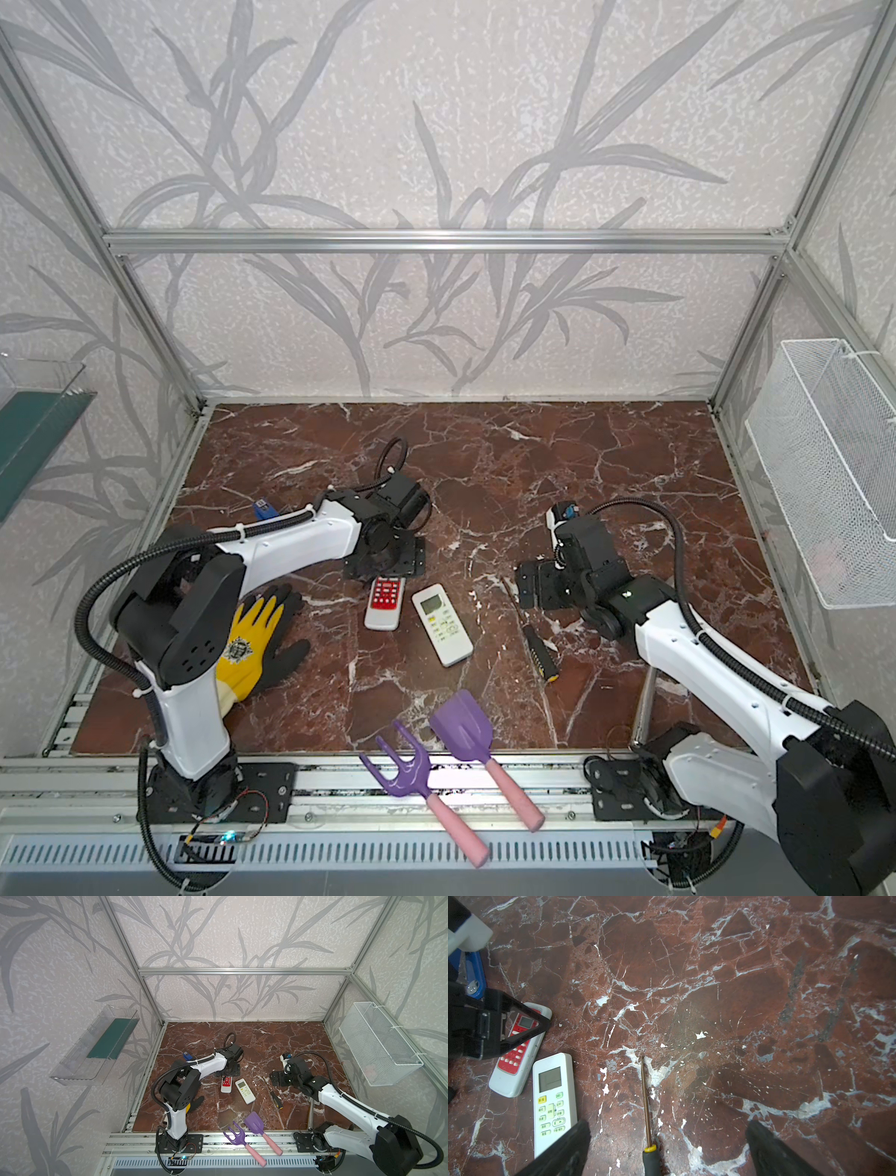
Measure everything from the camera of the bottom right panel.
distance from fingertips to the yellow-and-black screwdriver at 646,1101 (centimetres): 10
